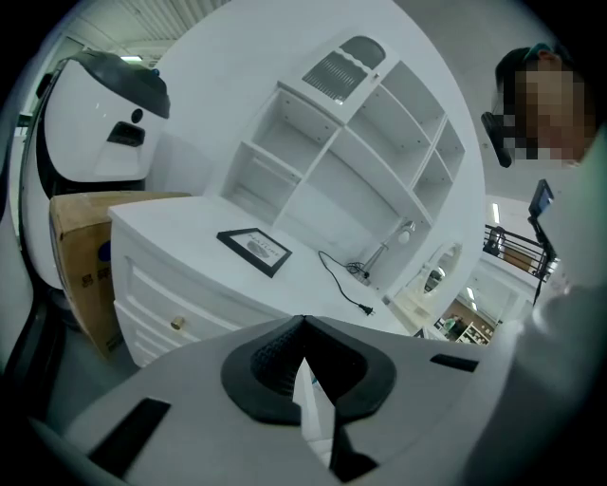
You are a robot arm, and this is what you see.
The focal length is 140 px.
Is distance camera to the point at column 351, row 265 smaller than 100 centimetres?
Yes.
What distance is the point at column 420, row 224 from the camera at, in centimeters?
68.8 centimetres.
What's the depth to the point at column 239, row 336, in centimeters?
7.1 centimetres.
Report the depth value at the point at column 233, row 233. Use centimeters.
33.3 centimetres.
